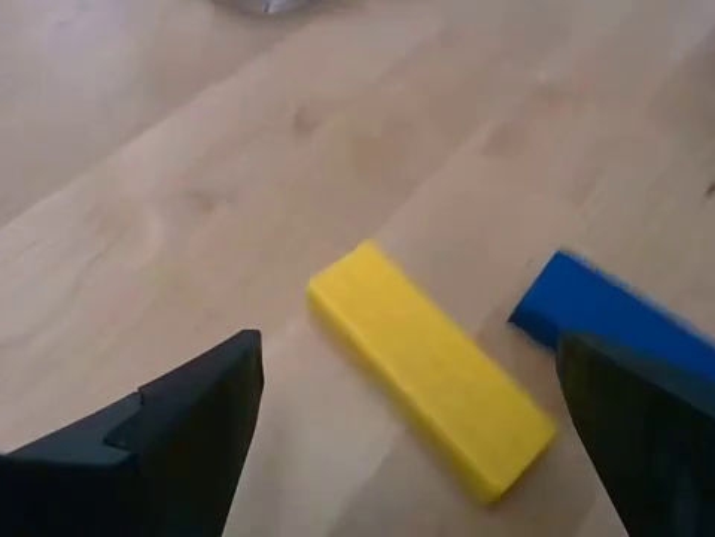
[request] I need the approach-axis distance from the fingertips to the blue block located at 626,322. (in centimetres)
[reply] About 2.3 cm.
[request] By how much, and which way, is the yellow bar located at 431,370 off to the side of the gripper in centimetres?
[reply] Roughly 0.8 cm to the right.
[request] How far forward must the end effector still travel before its fingertips draw even with the yellow bar located at 431,370 in centimetres?
[reply] Roughly 1.1 cm.
[request] Determine whether the gripper is lined up with the blue block located at 626,322 to a tolerance of 4.1 cm. True or false?
[reply] False.
[request] up or down, gripper frame, gripper line to the yellow bar located at 431,370, how far
(in centimetres)
[reply] 1.0 cm down in the wrist view.
